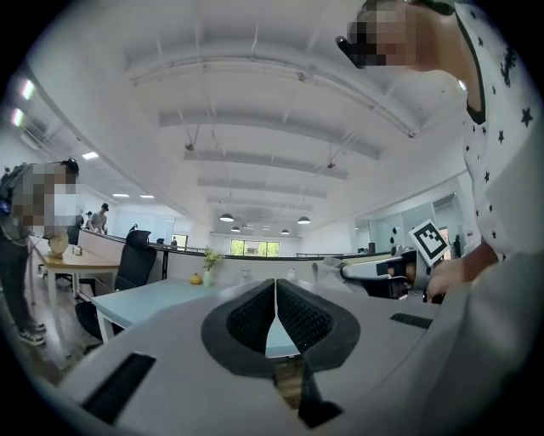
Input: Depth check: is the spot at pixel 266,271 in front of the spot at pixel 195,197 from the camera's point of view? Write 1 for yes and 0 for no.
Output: 1
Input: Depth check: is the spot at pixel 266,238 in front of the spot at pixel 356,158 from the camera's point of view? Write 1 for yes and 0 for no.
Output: 0
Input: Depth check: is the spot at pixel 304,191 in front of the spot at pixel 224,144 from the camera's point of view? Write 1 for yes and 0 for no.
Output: 0
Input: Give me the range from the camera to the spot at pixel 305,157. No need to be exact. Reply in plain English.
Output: Estimated at 3.6 m.
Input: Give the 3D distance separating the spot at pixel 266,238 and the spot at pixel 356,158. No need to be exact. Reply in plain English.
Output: ~4.8 m
